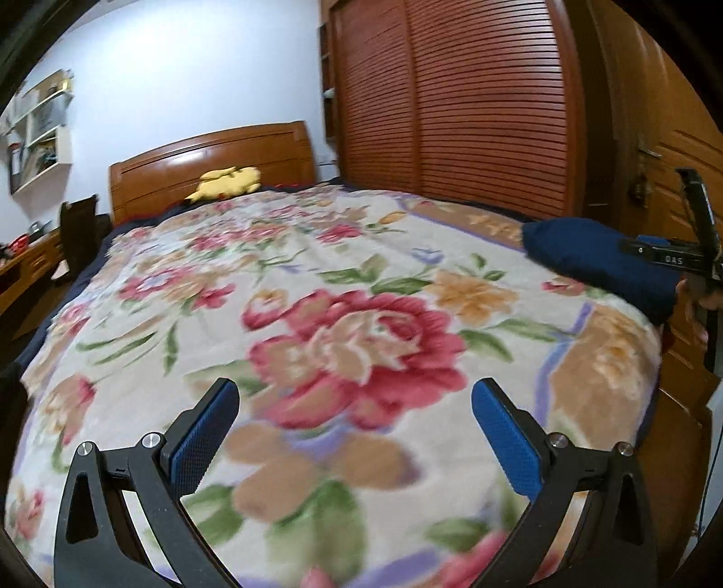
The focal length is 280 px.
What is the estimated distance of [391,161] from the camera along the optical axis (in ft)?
4.021

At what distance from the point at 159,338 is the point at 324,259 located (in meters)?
0.365

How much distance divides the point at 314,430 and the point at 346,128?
5.657 ft

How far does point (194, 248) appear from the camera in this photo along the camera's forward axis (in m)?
0.793

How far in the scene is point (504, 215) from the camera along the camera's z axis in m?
0.697

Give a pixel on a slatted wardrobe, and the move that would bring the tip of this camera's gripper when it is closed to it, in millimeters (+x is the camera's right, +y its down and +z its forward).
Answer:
(452, 104), offset (362, -774, 662)

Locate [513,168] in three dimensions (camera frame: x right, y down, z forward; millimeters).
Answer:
(504, -431, 705)

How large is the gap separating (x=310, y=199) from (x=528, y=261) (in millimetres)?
1044

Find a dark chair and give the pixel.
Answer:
[78, 230]

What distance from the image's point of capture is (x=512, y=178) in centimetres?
72.4

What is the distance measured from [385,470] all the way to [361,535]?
5.9 centimetres

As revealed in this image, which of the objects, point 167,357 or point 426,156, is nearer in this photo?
point 167,357

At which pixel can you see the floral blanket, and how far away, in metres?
(316,316), 0.403 metres

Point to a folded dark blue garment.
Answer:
(596, 267)

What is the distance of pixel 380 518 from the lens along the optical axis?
0.155 metres

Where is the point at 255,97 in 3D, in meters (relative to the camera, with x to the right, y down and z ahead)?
(-0.675, -1.426, 1.442)

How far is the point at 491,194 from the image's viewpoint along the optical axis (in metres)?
0.818

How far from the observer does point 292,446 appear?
216 millimetres

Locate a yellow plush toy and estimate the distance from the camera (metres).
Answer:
(225, 180), 1.404 metres

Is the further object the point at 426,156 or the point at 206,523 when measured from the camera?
the point at 426,156

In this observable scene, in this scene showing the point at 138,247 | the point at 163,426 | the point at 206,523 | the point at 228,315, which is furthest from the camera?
the point at 138,247

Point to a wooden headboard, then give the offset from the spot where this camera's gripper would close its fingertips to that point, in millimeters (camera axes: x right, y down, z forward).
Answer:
(212,158), offset (-906, -966, 1308)

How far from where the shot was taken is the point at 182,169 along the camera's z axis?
1.360 metres
